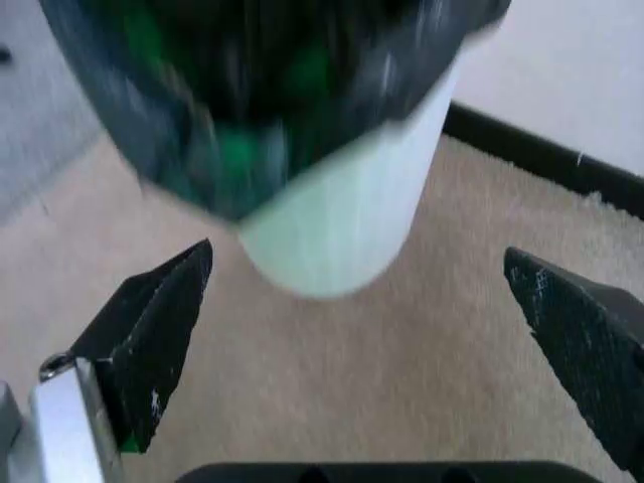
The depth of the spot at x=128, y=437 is 3 in.
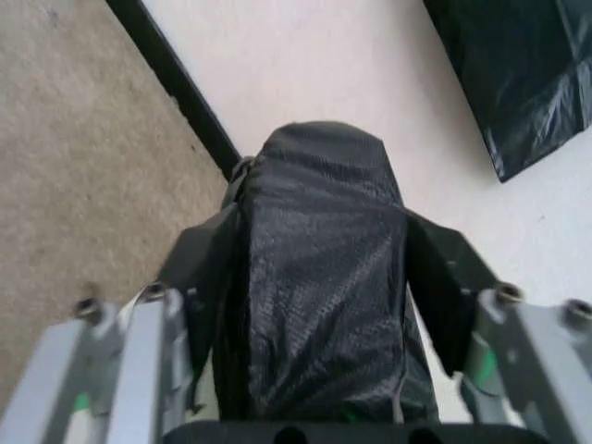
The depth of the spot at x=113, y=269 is 14 in.
